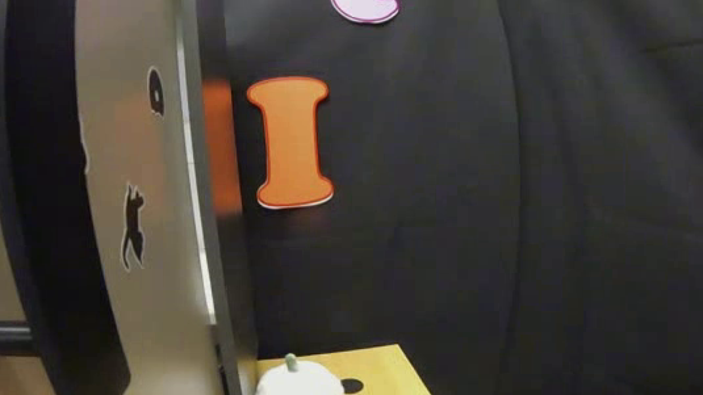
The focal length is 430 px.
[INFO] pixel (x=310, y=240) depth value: 81 cm
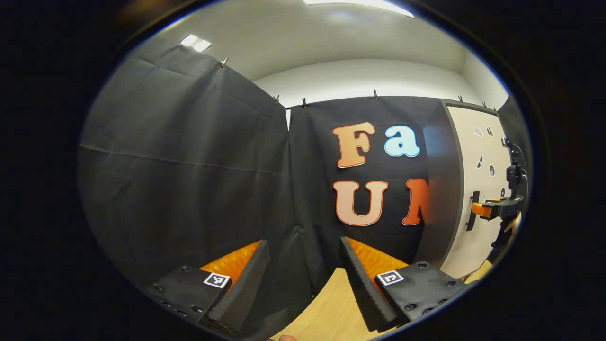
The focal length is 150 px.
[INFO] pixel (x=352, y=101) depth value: 99 cm
